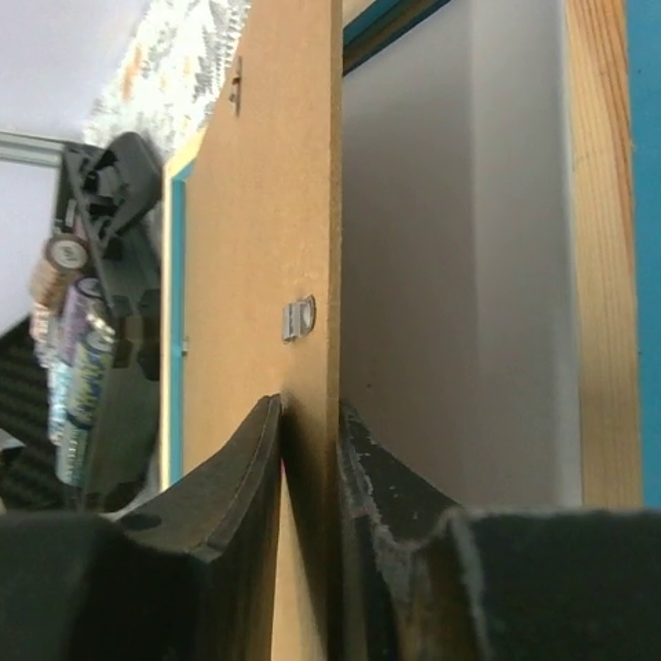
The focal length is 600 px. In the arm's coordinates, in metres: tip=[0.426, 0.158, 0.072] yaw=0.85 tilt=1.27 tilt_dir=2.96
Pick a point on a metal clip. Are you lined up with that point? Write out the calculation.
Metal clip: at (300, 310)
Spot straight below the gripper: (496, 404)
Offset right in the picture ≈ 0.016 m, after correcting for the viewing angle (in raw pixels, the point is left of the landing spot)
Offset up in the picture ≈ 0.022 m
Picture right, in the arm's axes = (cos(yaw), sin(yaw)) = (cos(0.85), sin(0.85)) = (0.660, 0.751)
Picture up, in the arm's axes = (-sin(yaw), cos(yaw)) = (-0.751, 0.660)
Move = offset right × picture right + offset up × picture up = 0.016 × (0.660, 0.751) + 0.022 × (-0.751, 0.660) = (-0.006, 0.027) m
Target = tip + move = (0.426, 0.158) + (-0.006, 0.027) = (0.420, 0.185) m
Length of the move = √((-0.006)² + 0.027²) = 0.028 m
Lined up (within 0.02 m)? 0.028 ≥ 0.02, so no
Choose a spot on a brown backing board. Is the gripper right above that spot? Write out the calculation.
Brown backing board: at (265, 182)
Spot straight below the gripper: (496, 404)
Offset right in the picture ≈ -0.021 m
Offset up in the picture ≈ 0.065 m
Picture right, in the arm's axes = (cos(yaw), sin(yaw)) = (cos(0.85), sin(0.85)) = (0.660, 0.751)
Picture up, in the arm's axes = (-sin(yaw), cos(yaw)) = (-0.751, 0.660)
Move = offset right × picture right + offset up × picture up = -0.021 × (0.660, 0.751) + 0.065 × (-0.751, 0.660) = (-0.063, 0.027) m
Target = tip + move = (0.426, 0.158) + (-0.063, 0.027) = (0.363, 0.185) m
Length of the move = √((-0.063)² + 0.027²) = 0.069 m
Lined up (within 0.02 m)? 0.069 ≥ 0.02, so no
